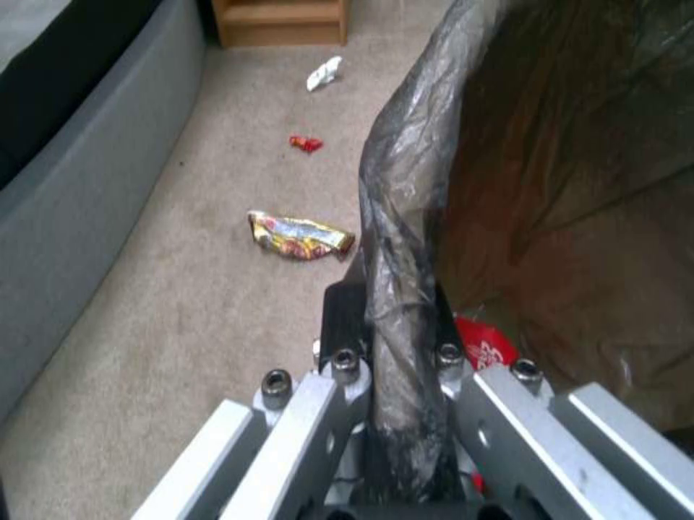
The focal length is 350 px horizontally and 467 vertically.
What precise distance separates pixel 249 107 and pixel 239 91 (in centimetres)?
8.0

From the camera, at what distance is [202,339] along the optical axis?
0.608 metres

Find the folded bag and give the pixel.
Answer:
[405, 238]

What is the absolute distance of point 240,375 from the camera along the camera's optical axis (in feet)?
1.868

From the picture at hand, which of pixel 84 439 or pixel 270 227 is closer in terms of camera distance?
pixel 84 439

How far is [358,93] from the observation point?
0.975m

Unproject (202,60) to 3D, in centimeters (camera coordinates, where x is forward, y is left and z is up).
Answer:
(100.7, 40.6, 43.8)

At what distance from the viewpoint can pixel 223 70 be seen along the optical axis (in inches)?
42.59

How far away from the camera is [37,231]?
1.816 ft

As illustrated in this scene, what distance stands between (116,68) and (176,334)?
0.434 m

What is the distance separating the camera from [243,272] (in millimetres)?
677

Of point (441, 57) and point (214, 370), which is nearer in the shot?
point (441, 57)

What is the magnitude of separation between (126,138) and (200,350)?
0.383 metres

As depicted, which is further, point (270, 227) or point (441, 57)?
point (270, 227)

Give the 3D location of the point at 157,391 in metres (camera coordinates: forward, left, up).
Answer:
(0.565, 0.301, -0.155)

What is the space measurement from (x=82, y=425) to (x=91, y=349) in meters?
0.107

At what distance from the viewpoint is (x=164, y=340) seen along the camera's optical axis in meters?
0.611

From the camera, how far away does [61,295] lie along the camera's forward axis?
1.969 feet
